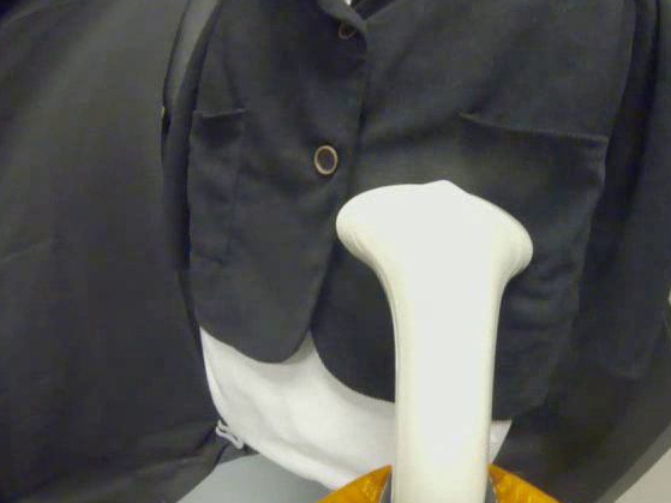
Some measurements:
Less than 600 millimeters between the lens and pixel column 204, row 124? Yes
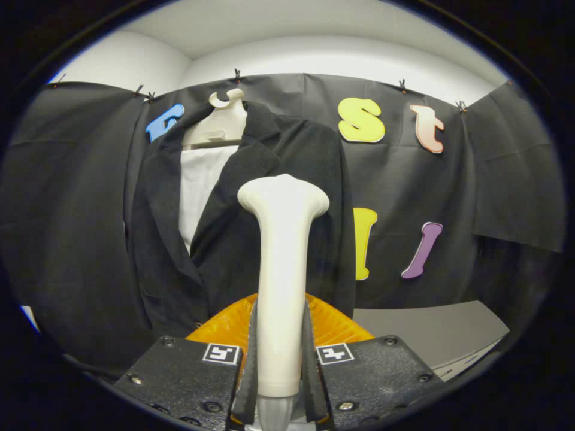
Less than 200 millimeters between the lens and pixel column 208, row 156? No
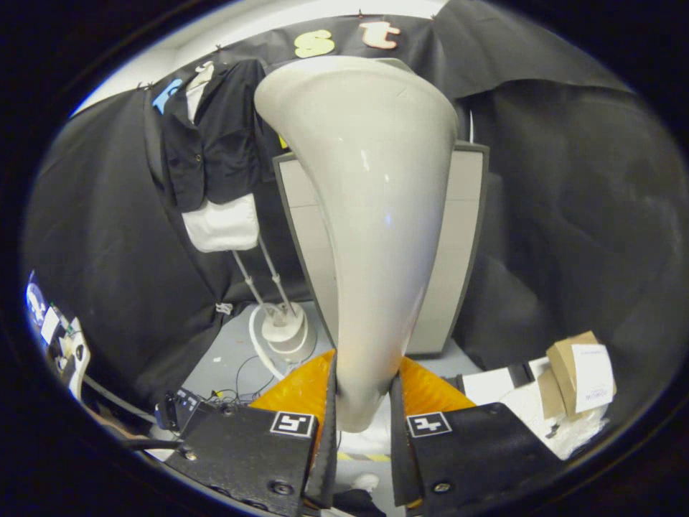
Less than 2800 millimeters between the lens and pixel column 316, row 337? Yes
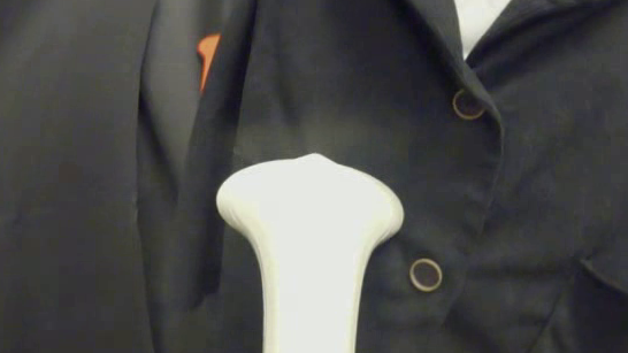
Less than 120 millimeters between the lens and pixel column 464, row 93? No
